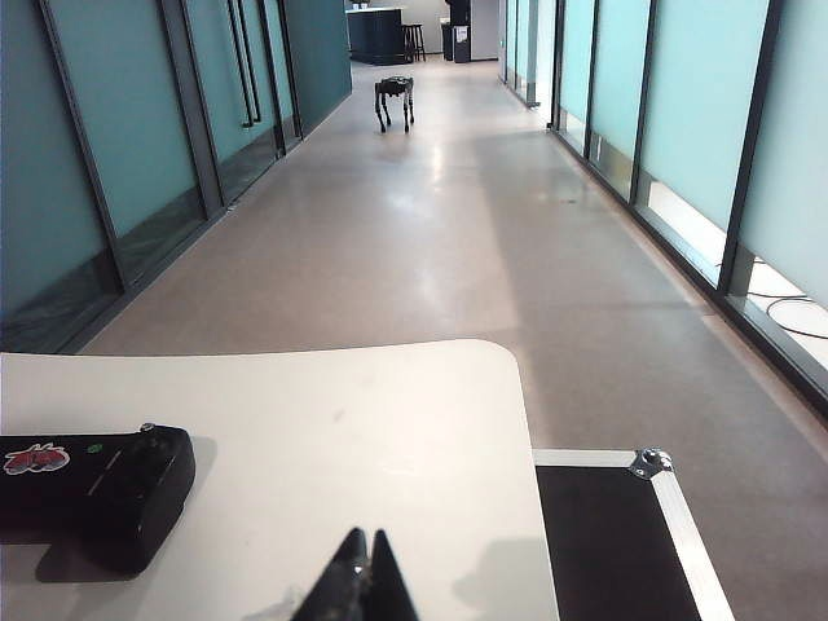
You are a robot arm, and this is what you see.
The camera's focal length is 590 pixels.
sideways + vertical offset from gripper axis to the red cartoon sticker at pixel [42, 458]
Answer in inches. In the gripper frame, pointing the fingers straight at the red cartoon sticker at pixel [42, 458] calls for a shift of 10.6 in to the left and 9.2 in down.
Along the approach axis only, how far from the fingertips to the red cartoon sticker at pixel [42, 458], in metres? 0.238 m more.
